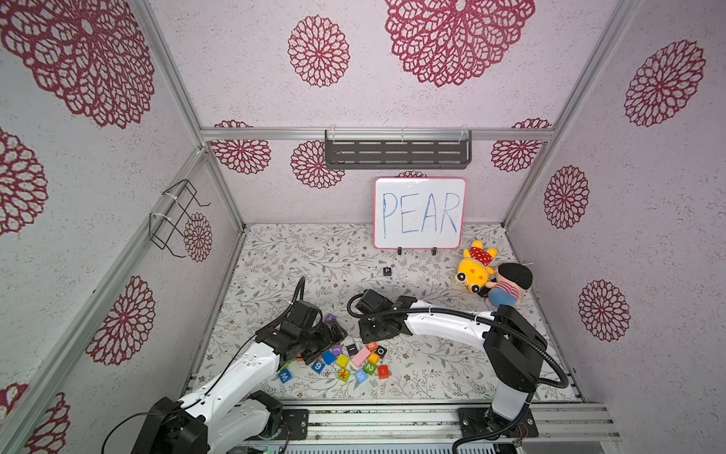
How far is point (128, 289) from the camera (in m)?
0.682
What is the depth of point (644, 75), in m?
0.674
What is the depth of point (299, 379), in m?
0.834
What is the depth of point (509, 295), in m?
0.935
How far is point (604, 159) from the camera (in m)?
0.784
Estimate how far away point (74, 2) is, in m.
0.549
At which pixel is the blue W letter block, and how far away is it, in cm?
(284, 376), 82.2 cm
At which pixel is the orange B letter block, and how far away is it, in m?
(373, 357), 0.854 m
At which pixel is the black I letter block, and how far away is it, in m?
(352, 349), 0.874 m
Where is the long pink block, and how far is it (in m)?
(364, 353), 0.875 m
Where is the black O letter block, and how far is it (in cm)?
(381, 351), 87.2 cm
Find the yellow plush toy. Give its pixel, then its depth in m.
(475, 270), 0.997 m
